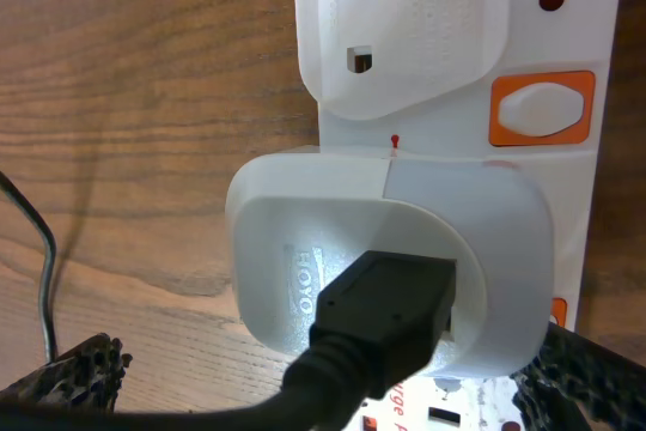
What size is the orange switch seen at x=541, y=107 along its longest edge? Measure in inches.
0.8 in
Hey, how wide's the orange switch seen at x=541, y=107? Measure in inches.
0.6 in
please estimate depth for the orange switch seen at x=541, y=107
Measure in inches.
3.3 in
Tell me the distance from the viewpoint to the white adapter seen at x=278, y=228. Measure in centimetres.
8.2 cm
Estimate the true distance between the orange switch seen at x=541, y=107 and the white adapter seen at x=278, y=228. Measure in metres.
0.063 m
